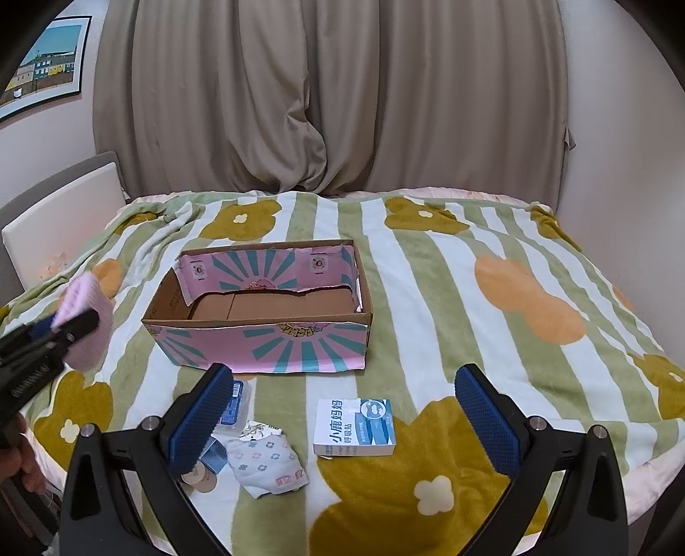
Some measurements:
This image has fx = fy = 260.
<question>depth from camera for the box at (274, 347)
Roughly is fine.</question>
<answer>32cm.</answer>
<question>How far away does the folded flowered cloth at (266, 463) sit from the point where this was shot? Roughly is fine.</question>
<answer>20cm.</answer>
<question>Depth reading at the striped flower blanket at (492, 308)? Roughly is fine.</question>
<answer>41cm.</answer>
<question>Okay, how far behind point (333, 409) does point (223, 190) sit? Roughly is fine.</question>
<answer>72cm.</answer>
